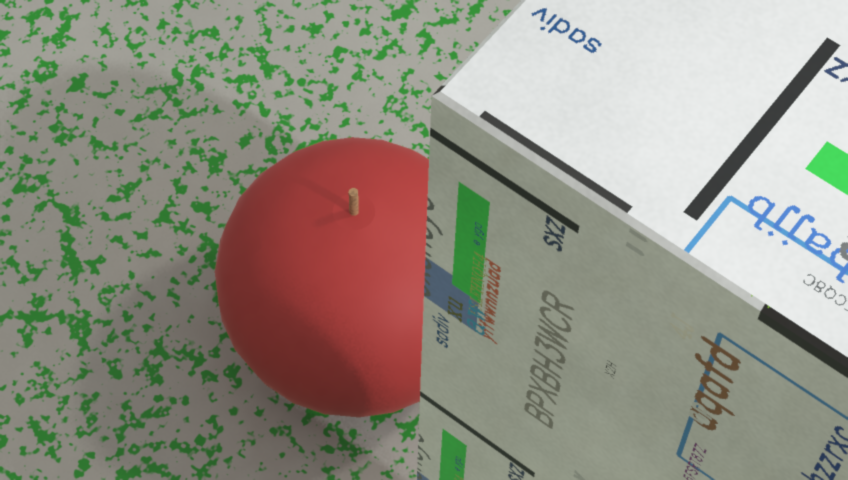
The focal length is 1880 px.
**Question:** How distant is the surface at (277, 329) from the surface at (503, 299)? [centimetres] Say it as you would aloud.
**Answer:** twenty-four centimetres

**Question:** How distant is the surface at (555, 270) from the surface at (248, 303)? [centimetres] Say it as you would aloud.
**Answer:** twenty-seven centimetres

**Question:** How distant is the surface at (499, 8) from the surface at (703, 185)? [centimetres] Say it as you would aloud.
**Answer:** forty centimetres

